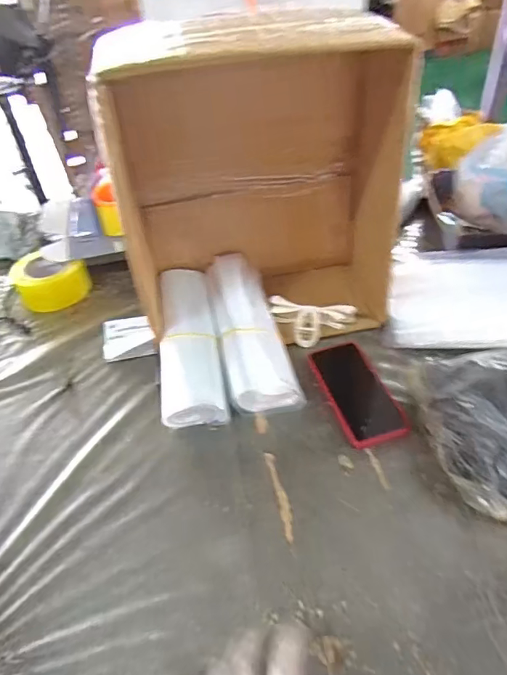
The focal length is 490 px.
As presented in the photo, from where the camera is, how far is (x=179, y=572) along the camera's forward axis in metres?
0.506

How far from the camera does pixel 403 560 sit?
1.634ft

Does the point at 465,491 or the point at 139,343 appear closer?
the point at 465,491

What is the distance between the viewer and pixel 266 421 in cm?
64.2

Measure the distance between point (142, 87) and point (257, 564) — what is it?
0.576 metres

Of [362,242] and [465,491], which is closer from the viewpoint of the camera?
[465,491]

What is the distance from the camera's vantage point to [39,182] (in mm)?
1400

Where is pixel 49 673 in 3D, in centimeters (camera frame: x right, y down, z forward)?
(-18.3, 30.2, 44.3)

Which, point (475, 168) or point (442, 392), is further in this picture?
point (475, 168)

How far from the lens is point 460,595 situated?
47.1 cm

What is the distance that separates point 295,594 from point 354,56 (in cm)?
64.3

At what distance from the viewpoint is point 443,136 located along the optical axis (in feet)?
7.767

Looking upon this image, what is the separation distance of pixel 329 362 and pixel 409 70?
0.591 m

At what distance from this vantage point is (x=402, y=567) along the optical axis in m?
0.493

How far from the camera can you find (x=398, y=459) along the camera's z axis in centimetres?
58.8

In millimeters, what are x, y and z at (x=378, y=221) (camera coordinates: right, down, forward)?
(174, -161, 686)

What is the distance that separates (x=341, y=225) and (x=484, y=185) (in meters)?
0.262

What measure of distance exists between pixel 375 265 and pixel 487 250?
0.215m

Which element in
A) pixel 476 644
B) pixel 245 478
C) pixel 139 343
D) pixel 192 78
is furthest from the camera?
pixel 139 343

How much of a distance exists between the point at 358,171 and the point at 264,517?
19.97 inches

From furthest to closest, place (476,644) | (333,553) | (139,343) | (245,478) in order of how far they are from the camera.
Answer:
1. (139,343)
2. (245,478)
3. (333,553)
4. (476,644)

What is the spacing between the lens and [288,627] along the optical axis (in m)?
0.418

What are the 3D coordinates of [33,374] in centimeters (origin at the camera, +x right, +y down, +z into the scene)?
(-33.1, 5.5, 74.0)
